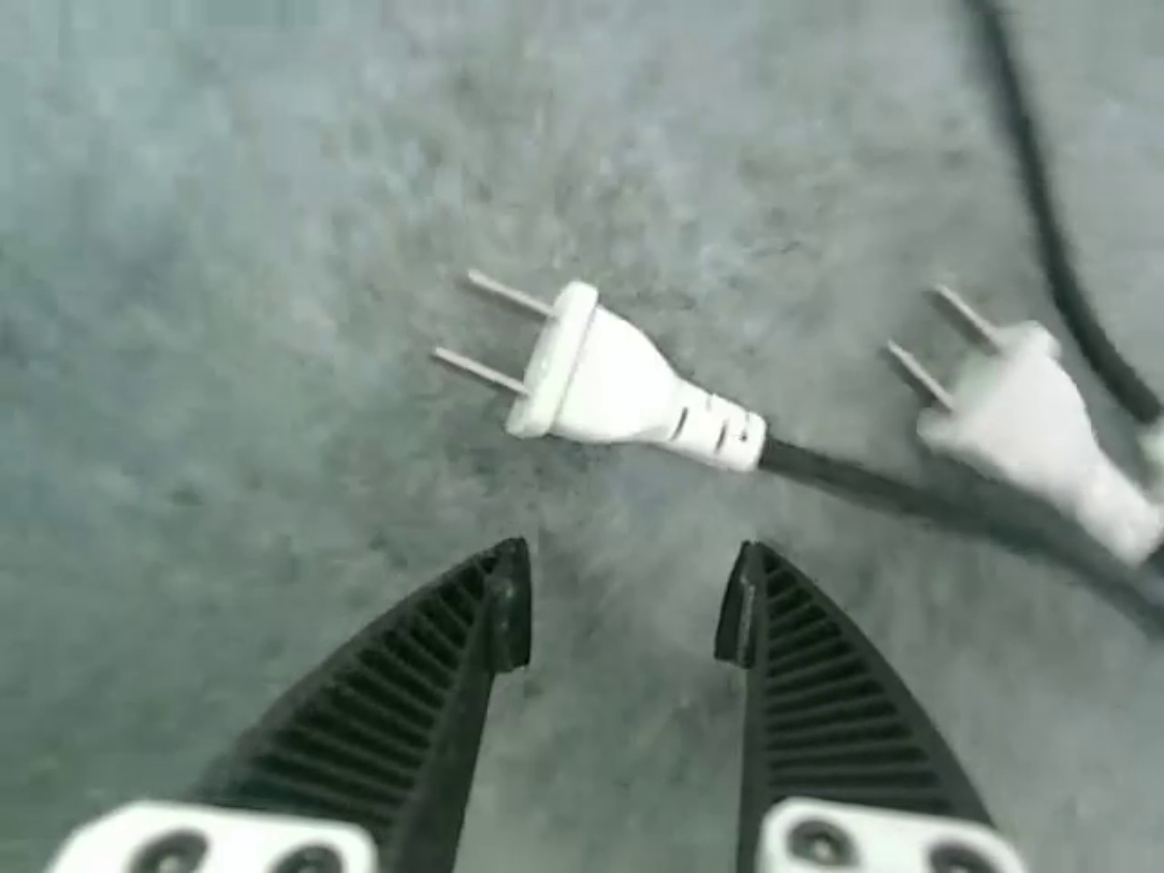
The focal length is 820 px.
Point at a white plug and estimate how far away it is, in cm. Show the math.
Position in the image: (595, 382)
Opposite edges: (591, 442), (611, 313)
Apparent size = √((611 - 591)² + (442 - 313)²) = 131 px
Real size ≈ 2.2 cm
Distance = focal length · real size / apparent size = 820 · 2.2 / 131 = 13.8 cm
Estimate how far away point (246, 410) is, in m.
0.141
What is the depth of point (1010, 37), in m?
0.168
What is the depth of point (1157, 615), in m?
0.163
